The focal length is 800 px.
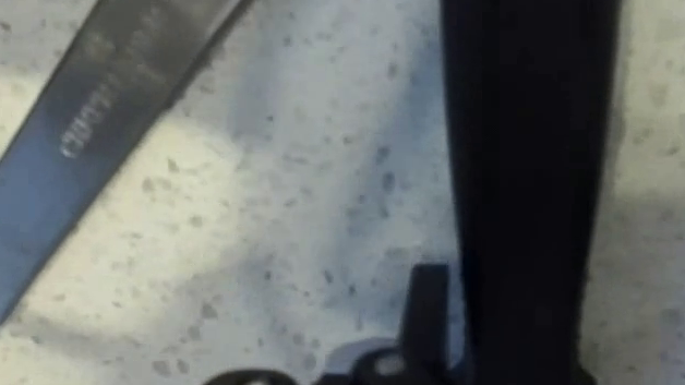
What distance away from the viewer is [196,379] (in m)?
0.20

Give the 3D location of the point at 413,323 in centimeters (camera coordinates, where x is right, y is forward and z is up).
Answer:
(1.2, 13.5, -2.2)

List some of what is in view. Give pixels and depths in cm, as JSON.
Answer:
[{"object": "knife", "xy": [536, 71], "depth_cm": 13.0}, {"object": "steel utensil", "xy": [83, 125], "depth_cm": 16.7}]

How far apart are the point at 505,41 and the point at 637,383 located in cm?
9.2

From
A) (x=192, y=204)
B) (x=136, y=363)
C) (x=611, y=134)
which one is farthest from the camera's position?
(x=136, y=363)

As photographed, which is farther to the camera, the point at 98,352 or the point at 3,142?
the point at 98,352

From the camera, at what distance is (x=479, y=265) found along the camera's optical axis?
151mm

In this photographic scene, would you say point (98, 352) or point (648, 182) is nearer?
point (648, 182)

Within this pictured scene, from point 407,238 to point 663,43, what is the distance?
64 mm

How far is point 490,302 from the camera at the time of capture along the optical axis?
154 mm

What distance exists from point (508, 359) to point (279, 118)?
6.6 centimetres

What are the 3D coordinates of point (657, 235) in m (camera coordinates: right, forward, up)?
(0.065, 0.157, -0.009)

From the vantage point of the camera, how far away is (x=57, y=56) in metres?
0.16

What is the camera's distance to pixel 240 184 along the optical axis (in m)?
0.17

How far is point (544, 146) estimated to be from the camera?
0.14 metres

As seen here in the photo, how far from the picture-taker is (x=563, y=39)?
12.7 cm

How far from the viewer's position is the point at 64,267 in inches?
7.30
